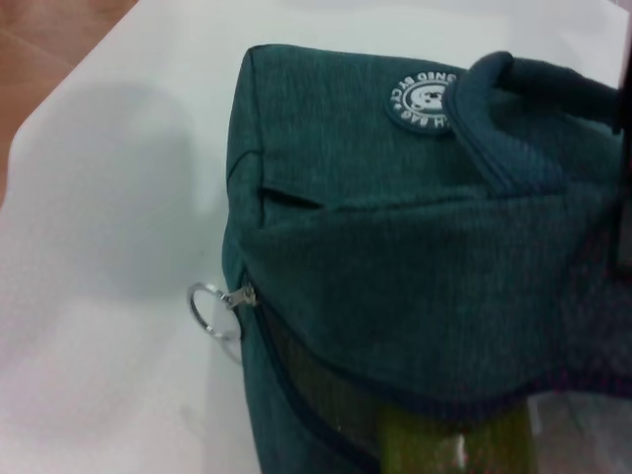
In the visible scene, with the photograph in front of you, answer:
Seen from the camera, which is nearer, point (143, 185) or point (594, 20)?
point (143, 185)

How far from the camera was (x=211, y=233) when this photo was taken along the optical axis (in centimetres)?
35.0

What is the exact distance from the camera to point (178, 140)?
368mm

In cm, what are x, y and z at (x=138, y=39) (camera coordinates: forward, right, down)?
(39.0, -11.9, -12.8)

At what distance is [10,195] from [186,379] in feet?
0.449

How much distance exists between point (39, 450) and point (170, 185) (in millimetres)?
156

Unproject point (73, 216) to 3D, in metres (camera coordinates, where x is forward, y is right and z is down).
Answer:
(0.329, -0.136, -0.012)

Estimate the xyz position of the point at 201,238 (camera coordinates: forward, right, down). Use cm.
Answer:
(34.7, -7.0, 0.0)

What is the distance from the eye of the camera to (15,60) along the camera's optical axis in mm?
1488

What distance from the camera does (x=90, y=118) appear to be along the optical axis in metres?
0.356

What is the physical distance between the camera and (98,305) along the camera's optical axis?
0.313 meters

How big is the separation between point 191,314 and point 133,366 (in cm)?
4.0

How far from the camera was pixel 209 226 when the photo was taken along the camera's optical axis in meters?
0.351

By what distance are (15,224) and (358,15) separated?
291 millimetres

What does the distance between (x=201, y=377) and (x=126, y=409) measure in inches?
1.54

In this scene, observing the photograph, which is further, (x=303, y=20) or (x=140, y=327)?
(x=303, y=20)

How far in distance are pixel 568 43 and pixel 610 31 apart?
62 millimetres

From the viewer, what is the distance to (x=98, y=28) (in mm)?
1607

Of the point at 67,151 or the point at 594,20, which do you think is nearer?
the point at 67,151

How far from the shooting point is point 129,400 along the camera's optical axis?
0.299 m

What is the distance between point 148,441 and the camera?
0.962ft
